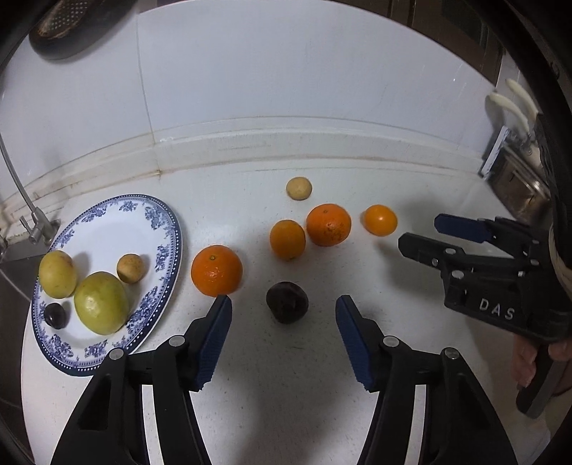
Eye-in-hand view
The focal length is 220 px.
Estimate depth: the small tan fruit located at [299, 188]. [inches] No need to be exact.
9 inches
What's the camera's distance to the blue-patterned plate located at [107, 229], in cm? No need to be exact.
20 centimetres
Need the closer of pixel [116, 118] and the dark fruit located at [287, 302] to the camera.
the dark fruit located at [287, 302]
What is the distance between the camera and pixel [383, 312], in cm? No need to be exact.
16 centimetres
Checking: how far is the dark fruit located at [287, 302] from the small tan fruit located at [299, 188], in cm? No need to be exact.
13 centimetres
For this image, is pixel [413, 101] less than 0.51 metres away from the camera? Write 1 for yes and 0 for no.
1
